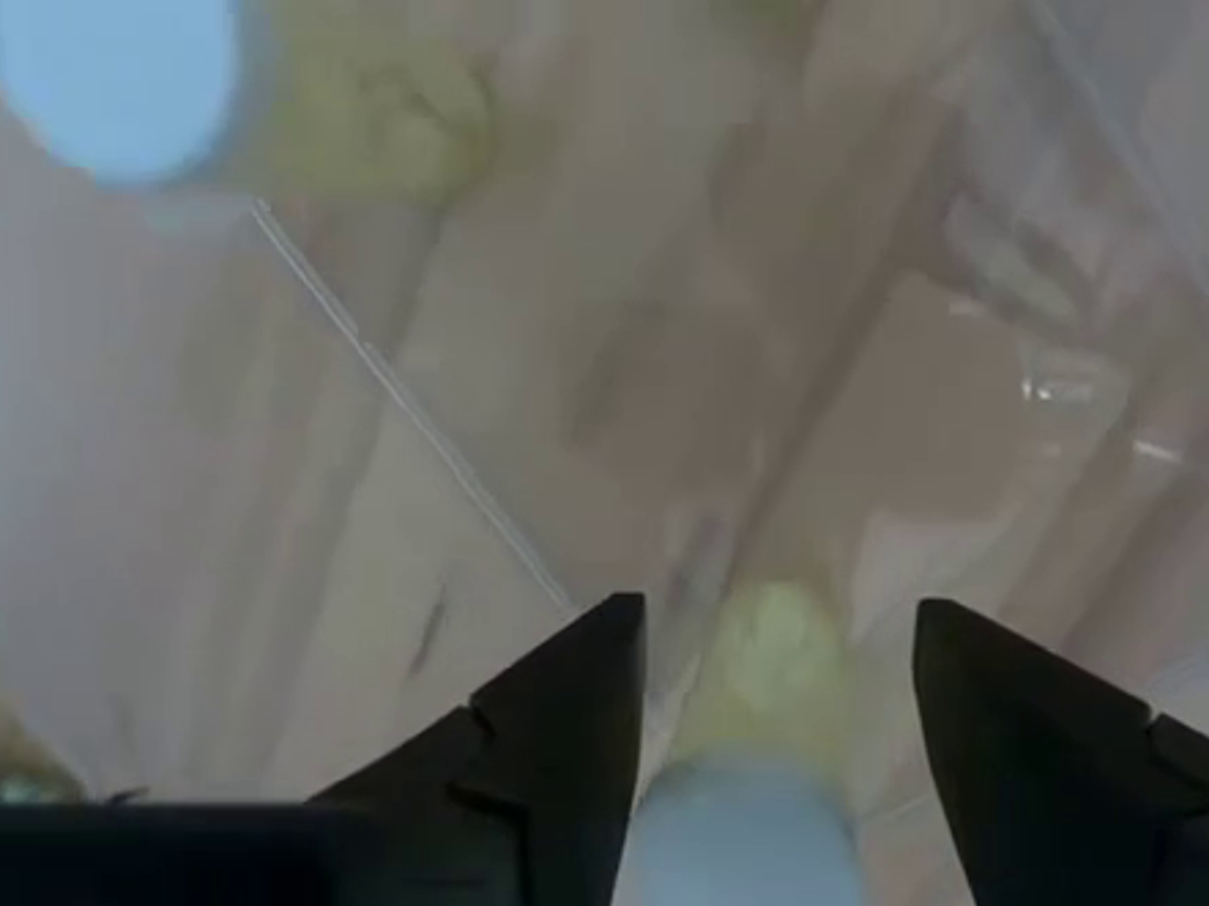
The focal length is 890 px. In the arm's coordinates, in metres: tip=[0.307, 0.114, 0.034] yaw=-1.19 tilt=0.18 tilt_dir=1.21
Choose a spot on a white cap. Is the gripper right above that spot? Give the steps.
White cap: pixel (116, 64)
Spot straight below the gripper: (810, 541)
Offset right in the picture ≈ -0.062 m
Offset up in the picture ≈ 0.065 m
Picture right, in the arm's axes = (cos(yaw), sin(yaw)) = (cos(-1.19), sin(-1.19)) = (0.372, -0.928)
Picture up, in the arm's axes = (-sin(yaw), cos(yaw)) = (0.928, 0.372)
Move = offset right · picture right + offset up · picture up = -0.062 · (0.372, -0.928) + 0.065 · (0.928, 0.372) = (0.037, 0.082) m
Target = tip + move = (0.307, 0.114) + (0.037, 0.082) = (0.344, 0.196) m
Length of the move = √(0.037² + 0.082²) = 0.090 m
Lined up (within 0.02 m)? 0.090 ≥ 0.02, so no
